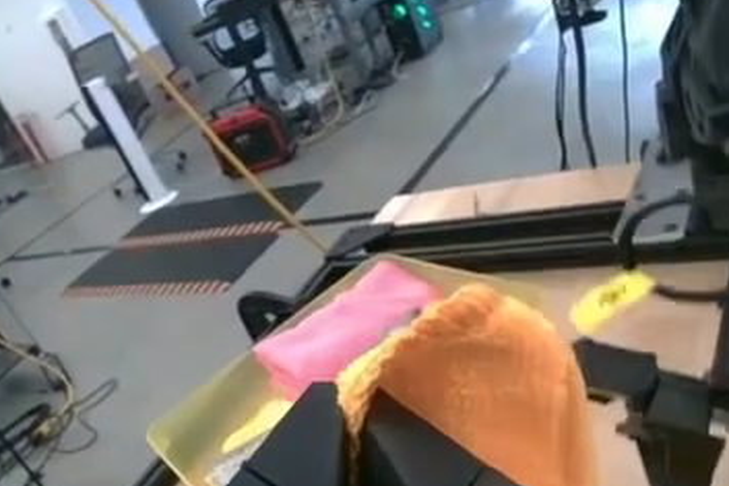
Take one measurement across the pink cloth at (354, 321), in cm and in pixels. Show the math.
Real size ~ 13.6 cm
Endpoints: (272, 378), (417, 279)
Apparent size = sqrt((417 - 272)**2 + (378 - 279)**2) = 176 px
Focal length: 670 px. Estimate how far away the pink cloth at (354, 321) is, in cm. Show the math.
Depth = focal length * real size / apparent size = 670 * 13.6 / 176 = 51.8 cm
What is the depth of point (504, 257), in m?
0.59
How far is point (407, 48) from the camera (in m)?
4.69
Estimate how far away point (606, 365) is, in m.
0.29
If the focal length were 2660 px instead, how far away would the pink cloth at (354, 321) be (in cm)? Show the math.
Depth = focal length * real size / apparent size = 2660 * 13.6 / 176 = 205.5 cm
